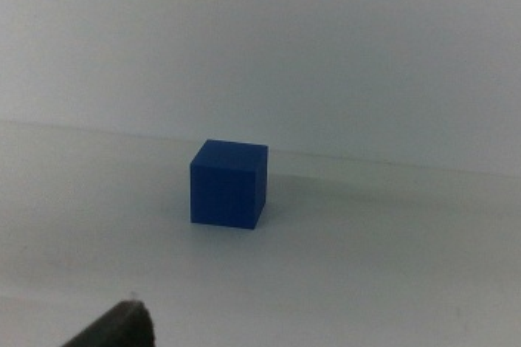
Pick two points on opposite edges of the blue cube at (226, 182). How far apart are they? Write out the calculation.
Real size ≈ 6.7 cm
Endpoints: (222, 225), (231, 143)
Apparent size = √((231 - 222)² + (225 - 143)²) = 82 px
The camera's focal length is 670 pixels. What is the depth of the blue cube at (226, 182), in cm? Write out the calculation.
Depth = focal length × real size / apparent size = 670 × 6.7 / 82 = 54.7 cm
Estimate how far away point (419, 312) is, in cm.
43.7
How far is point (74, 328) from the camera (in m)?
0.396
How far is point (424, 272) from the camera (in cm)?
48.2
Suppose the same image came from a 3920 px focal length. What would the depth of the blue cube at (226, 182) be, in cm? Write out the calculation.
Depth = focal length × real size / apparent size = 3920 × 6.7 / 82 = 320.3 cm
